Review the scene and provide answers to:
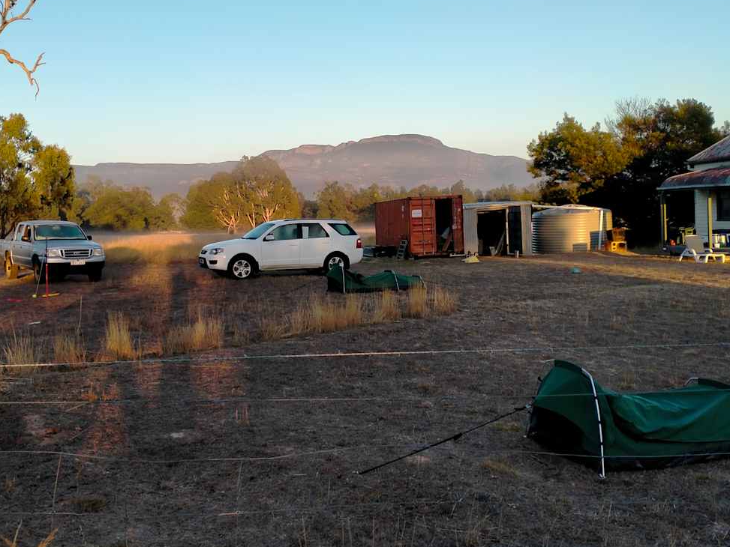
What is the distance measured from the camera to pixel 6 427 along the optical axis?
631 centimetres

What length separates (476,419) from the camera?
6.70 metres

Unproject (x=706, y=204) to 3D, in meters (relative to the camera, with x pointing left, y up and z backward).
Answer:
(-12.69, 2.57, -28.10)

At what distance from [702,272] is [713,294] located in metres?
5.32

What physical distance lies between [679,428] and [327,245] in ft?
50.9

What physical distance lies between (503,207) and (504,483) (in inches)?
999

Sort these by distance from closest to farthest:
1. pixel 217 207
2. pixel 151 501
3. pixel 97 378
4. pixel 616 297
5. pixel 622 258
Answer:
pixel 151 501
pixel 97 378
pixel 616 297
pixel 622 258
pixel 217 207

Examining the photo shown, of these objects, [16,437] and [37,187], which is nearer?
[16,437]

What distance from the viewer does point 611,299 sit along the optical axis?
580 inches

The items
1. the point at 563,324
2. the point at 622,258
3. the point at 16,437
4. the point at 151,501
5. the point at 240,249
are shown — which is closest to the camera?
the point at 151,501

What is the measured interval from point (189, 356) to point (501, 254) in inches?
881

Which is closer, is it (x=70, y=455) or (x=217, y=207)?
(x=70, y=455)

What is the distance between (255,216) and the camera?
245ft

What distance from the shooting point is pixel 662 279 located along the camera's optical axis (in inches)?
725

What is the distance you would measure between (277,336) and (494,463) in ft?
19.4

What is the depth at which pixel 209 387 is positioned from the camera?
7.84m

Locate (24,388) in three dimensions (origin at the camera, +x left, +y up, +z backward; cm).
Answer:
(359, -121, -754)

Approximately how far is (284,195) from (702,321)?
213 ft

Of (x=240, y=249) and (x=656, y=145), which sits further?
(x=656, y=145)

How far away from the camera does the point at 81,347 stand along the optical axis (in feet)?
31.8

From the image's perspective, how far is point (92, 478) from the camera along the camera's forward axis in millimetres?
5221

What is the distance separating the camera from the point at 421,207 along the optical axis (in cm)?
2843

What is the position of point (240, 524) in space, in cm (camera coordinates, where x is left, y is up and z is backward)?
(77, -155, -450)
